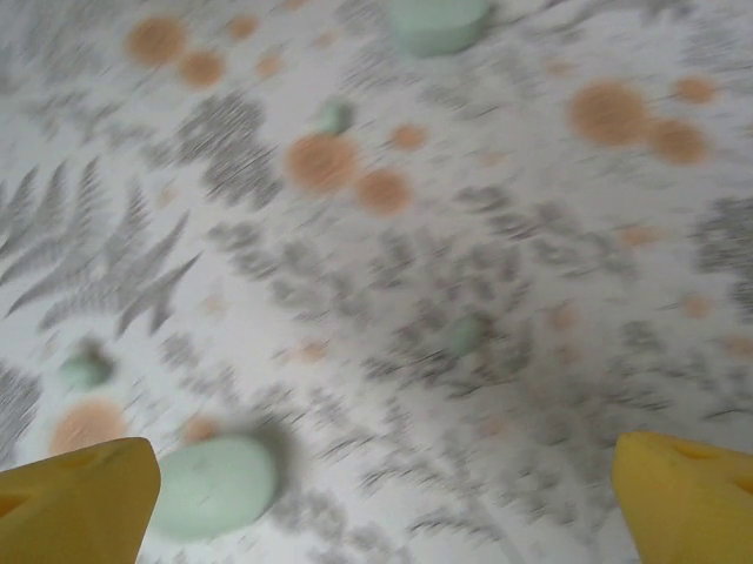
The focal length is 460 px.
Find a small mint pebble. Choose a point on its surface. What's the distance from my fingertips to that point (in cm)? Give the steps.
Where the fingertips would meet: at (385, 456), depth ~ 9.3 cm
Small mint pebble: at (468, 329), depth ~ 23.2 cm
Forward = object depth - fingertip depth = 23.2 - 9.3 = 13.9 cm
Right of the fingertips ~ 4.4 cm
Down from the fingertips ~ -1.1 cm
Distance = sqrt(forward**2 + right**2 + down**2) = sqrt(13.9**2 + 4.4**2 + (-1.1)**2) = 14.6 cm
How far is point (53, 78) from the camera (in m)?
0.298
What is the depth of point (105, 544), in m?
0.077
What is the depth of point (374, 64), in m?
0.289
